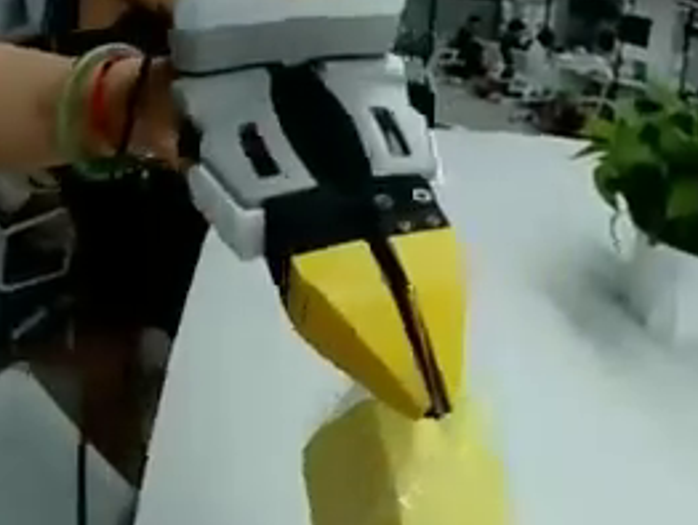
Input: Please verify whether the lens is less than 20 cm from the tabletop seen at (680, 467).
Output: No.
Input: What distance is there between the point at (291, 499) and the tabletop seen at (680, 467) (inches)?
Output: 14.9 in.
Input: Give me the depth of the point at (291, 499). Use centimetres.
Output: 44.0 cm.
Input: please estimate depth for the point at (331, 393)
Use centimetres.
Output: 56.9 cm.
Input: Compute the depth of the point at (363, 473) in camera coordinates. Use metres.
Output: 0.145 m.
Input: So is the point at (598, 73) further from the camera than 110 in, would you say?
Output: Yes.
